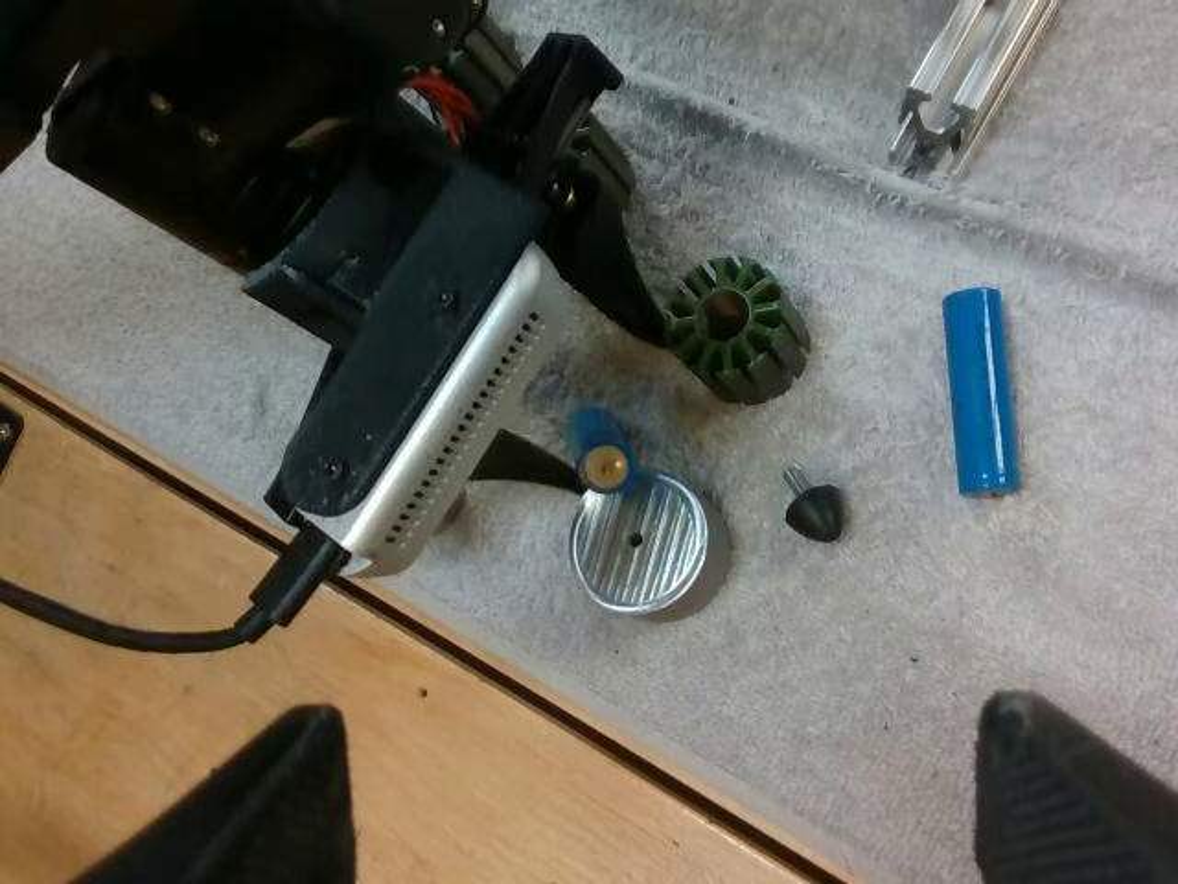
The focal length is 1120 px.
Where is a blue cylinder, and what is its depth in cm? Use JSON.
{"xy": [976, 336], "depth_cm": 35.5}
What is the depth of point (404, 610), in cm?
42.9
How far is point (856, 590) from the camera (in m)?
0.367
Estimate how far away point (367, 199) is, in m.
0.275
